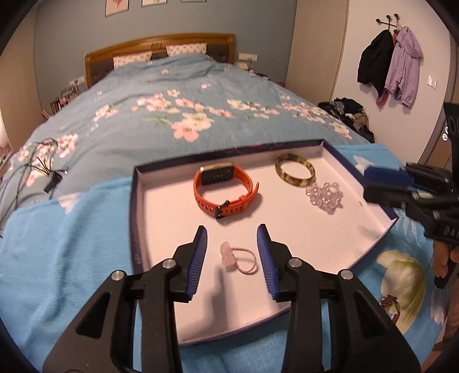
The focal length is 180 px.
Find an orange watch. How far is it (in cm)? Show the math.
Pixel: (217, 172)
Edges: (198, 170), (245, 208)
Size in the image = sqrt((245 - 198)^2 + (208 - 170)^2) = 60 px
Real size: about 6.6 cm
Distance = focal length * real size / size in the image = 180 * 6.6 / 60 = 19.8 cm
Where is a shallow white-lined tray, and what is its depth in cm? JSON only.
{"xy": [230, 302], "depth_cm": 11.9}
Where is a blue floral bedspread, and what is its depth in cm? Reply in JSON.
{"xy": [206, 93], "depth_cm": 78.0}
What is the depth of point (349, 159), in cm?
28.6
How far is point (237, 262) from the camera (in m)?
0.146
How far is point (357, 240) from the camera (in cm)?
16.5
